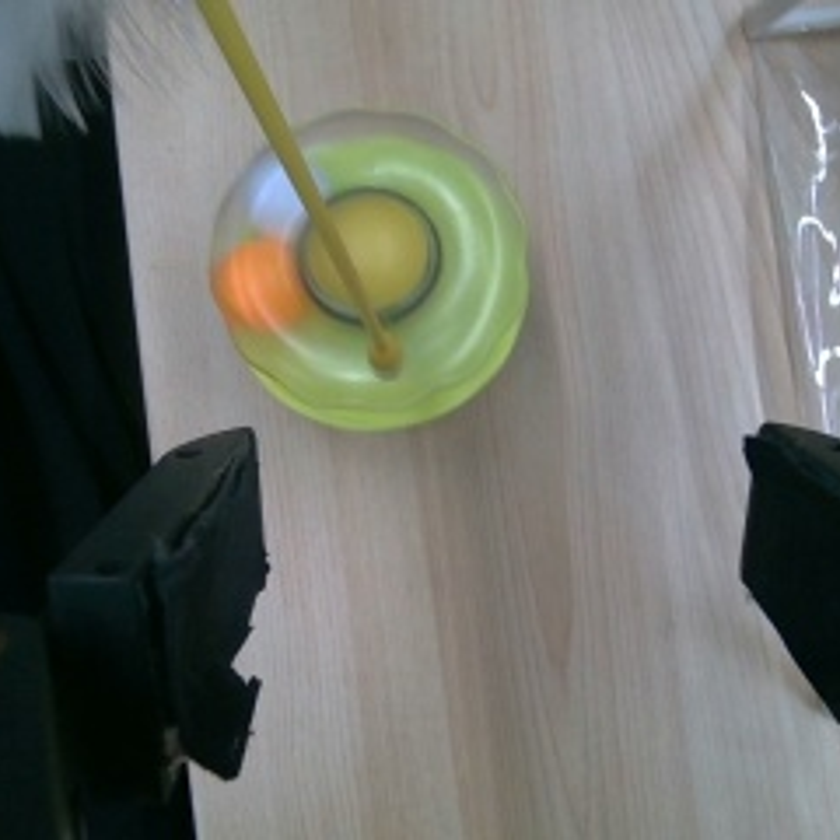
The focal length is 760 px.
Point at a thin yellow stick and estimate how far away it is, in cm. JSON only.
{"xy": [386, 351], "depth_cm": 19.2}
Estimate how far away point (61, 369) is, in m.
0.325
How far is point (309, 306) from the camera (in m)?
0.196
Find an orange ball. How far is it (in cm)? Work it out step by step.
Location: (260, 295)
Edge pixels: (239, 247), (279, 328)
Apparent size = √((279 - 239)² + (328 - 247)²) = 90 px
Actual size ≈ 2.4 cm
Distance = focal length × actual size / apparent size = 760 × 2.4 / 90 = 20.3 cm
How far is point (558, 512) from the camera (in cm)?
25.5
